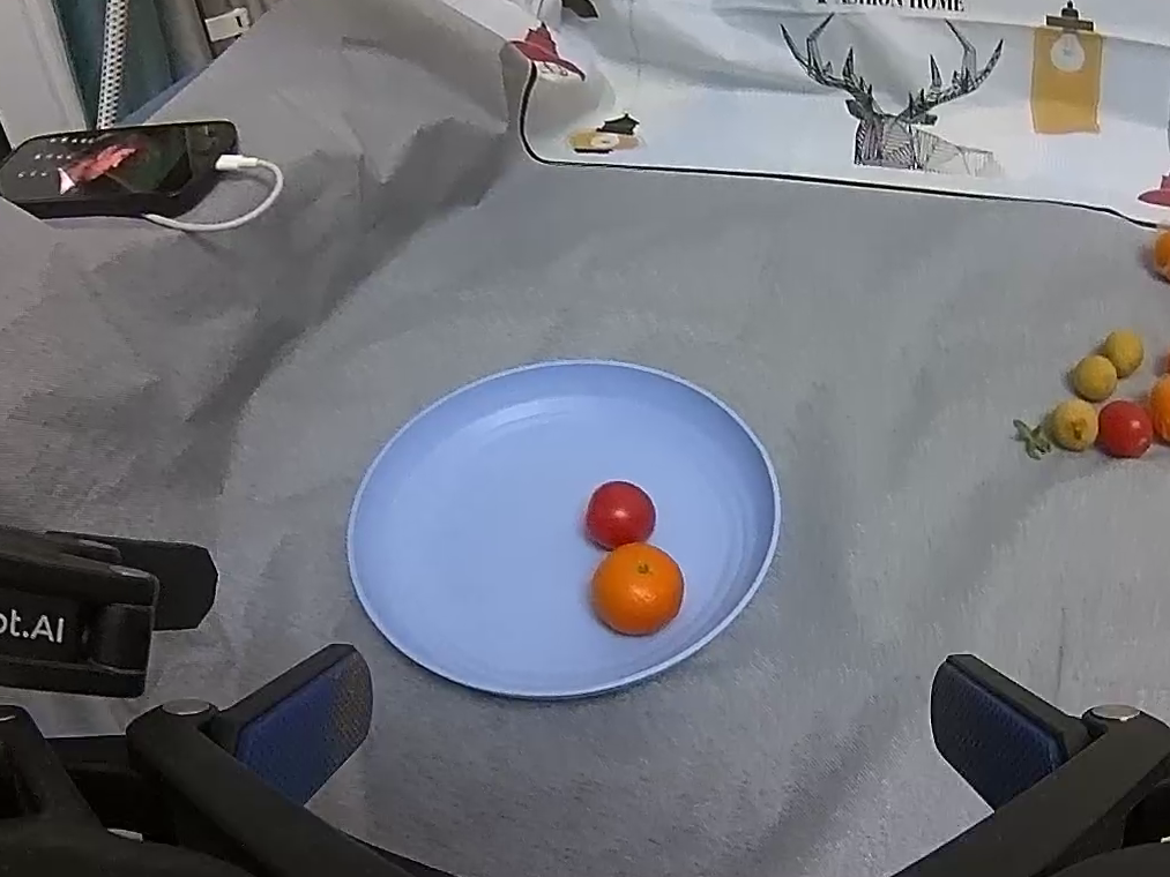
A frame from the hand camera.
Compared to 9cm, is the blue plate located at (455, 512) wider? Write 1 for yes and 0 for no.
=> 1
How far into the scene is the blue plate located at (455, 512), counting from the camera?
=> Somewhere near 41.7cm.
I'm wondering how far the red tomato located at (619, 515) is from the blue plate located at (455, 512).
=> Somewhere around 8.6cm.
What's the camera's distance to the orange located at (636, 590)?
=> Somewhere near 35.4cm.
